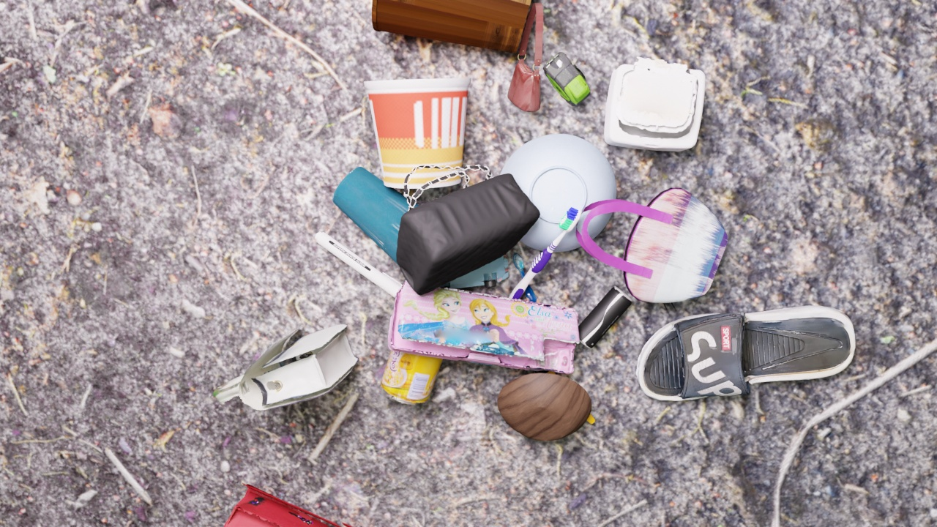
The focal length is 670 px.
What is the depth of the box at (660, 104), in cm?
77.6
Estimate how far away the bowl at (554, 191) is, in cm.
81.3
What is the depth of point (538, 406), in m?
0.825
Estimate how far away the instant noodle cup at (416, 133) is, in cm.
80.3
